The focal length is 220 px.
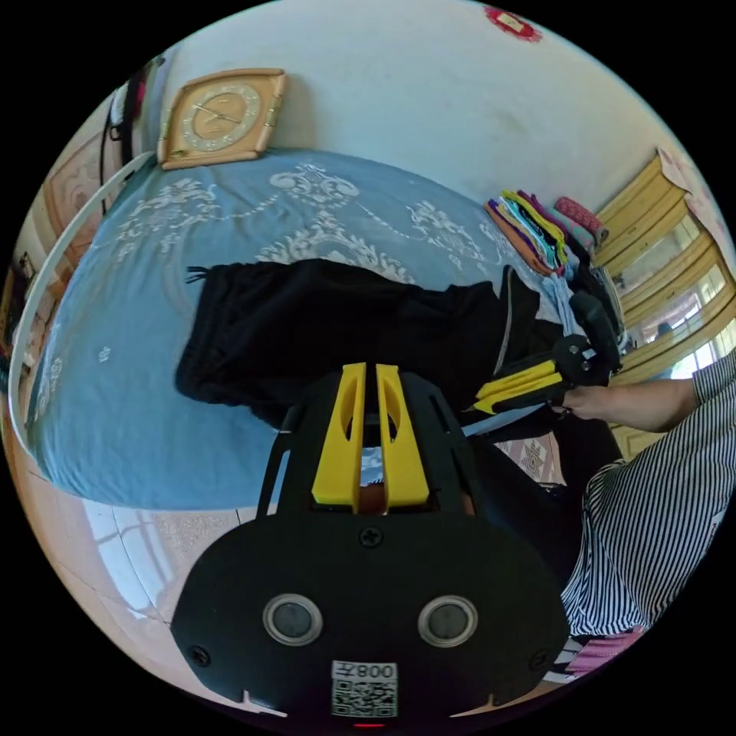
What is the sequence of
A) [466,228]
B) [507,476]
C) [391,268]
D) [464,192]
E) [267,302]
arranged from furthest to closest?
[464,192] → [466,228] → [391,268] → [507,476] → [267,302]

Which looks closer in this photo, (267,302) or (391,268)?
(267,302)

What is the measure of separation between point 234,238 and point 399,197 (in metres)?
0.687

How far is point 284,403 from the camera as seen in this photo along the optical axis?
28.3cm

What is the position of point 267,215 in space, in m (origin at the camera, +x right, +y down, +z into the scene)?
(-0.283, -0.433, 0.456)

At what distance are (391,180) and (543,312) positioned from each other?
971mm

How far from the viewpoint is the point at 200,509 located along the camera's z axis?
232 mm

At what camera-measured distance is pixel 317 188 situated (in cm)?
56.8

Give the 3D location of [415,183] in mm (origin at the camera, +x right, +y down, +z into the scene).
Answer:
(231, -986, 844)

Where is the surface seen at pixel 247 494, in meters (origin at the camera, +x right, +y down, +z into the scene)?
(-0.190, 0.183, 0.266)

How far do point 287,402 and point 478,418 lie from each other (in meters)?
0.375

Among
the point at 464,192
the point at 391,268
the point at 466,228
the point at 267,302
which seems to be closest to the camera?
the point at 267,302

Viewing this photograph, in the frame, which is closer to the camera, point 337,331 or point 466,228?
point 337,331

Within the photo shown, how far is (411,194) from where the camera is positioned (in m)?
0.770

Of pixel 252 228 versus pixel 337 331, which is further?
pixel 252 228

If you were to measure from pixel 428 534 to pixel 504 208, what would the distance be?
1695 mm

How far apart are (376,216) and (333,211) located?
146 millimetres

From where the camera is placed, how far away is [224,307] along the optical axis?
0.280 m

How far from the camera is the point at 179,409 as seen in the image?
0.255m

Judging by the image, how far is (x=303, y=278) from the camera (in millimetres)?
321

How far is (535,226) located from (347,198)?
1.157m

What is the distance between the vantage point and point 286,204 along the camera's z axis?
1.618 feet

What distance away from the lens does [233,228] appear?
1.329 feet
